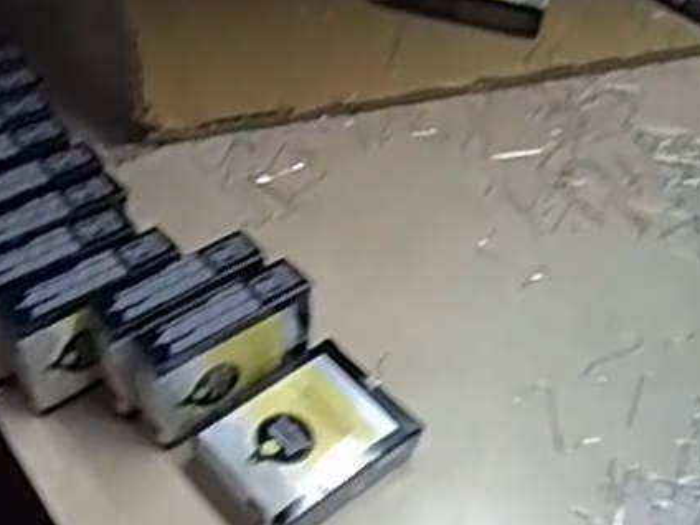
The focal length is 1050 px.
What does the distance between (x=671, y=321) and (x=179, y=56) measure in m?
0.30

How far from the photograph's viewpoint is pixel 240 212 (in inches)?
20.24

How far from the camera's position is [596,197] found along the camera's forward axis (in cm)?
53.2

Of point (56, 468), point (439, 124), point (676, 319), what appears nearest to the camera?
point (56, 468)

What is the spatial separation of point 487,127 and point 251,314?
0.21 meters

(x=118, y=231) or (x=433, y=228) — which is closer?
(x=118, y=231)

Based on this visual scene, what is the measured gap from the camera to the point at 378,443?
0.41 metres

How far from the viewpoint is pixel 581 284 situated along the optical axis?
493 millimetres

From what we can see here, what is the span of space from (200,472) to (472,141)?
23.4cm

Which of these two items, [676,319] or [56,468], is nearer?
[56,468]

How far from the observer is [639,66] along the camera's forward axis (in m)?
0.59

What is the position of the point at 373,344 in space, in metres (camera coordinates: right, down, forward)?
(0.010, 0.035, 0.455)

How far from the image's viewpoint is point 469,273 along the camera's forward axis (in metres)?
0.50

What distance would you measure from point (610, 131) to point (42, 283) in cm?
31.2

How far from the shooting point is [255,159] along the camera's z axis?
1.761 feet

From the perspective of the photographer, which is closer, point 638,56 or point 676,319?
point 676,319

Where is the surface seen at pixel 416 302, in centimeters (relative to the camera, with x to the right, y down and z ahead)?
(3.0, 1.8, 47.8)

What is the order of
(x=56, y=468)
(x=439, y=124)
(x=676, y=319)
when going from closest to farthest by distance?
(x=56, y=468), (x=676, y=319), (x=439, y=124)

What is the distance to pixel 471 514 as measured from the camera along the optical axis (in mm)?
411

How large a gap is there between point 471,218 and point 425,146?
53 mm

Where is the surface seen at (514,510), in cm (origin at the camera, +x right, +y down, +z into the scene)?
(6.4, 9.7, 41.3)

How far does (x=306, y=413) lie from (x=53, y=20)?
0.34m

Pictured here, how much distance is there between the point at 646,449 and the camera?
43.6cm
